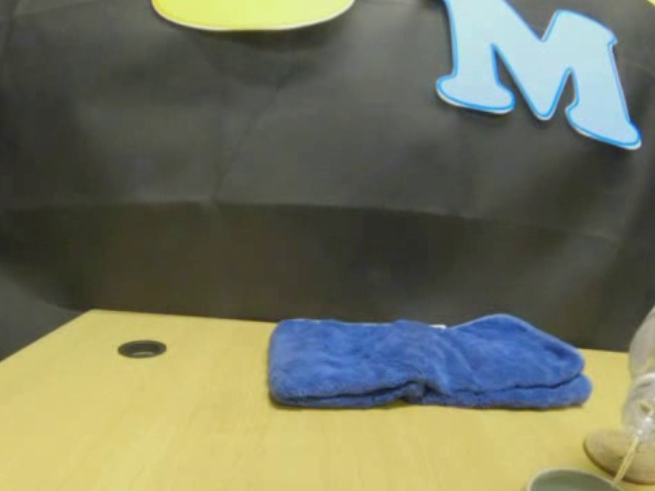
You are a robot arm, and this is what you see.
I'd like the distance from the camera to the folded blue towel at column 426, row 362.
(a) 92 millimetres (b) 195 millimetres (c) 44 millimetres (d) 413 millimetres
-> d
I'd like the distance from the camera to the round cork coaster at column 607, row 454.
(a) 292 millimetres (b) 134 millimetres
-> a
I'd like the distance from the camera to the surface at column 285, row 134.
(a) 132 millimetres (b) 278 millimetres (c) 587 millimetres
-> c
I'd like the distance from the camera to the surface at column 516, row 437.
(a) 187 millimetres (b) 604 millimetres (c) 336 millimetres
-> c
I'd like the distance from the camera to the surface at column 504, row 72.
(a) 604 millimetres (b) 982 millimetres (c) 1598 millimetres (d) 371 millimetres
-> a
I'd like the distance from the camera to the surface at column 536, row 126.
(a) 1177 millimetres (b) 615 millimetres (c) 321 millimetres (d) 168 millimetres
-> b
